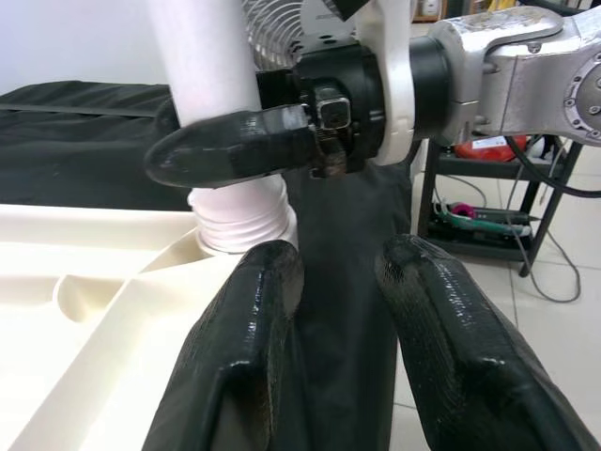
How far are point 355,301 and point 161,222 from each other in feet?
0.357

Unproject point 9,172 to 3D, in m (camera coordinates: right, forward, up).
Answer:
(-0.256, 0.326, 0.045)

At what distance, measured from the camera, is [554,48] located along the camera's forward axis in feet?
0.505

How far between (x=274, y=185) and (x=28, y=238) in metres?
0.146

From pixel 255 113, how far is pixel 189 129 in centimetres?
2.5

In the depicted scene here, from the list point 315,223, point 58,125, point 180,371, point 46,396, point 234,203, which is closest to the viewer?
point 180,371

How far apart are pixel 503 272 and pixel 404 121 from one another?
3.146 feet

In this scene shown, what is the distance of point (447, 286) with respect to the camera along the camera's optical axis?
0.068 metres

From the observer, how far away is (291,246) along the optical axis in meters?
0.102

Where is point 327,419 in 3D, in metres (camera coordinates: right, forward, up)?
(0.009, 0.149, -0.077)

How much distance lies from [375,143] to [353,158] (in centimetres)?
1.1

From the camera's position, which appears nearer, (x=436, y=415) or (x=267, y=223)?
(x=436, y=415)

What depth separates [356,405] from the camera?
0.502 feet

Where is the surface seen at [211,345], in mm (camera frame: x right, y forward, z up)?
(-15, 61, -19)

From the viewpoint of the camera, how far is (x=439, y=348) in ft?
0.207

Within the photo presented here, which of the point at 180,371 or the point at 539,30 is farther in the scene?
the point at 539,30

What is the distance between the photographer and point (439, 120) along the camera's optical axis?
0.544ft

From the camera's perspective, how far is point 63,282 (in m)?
0.172

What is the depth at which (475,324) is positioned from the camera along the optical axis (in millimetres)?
61

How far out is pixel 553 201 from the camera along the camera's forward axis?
86.9cm

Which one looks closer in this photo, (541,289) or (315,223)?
(315,223)

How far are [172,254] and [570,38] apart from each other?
195mm

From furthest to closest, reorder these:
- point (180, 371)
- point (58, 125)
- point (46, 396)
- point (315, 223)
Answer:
point (58, 125)
point (315, 223)
point (46, 396)
point (180, 371)
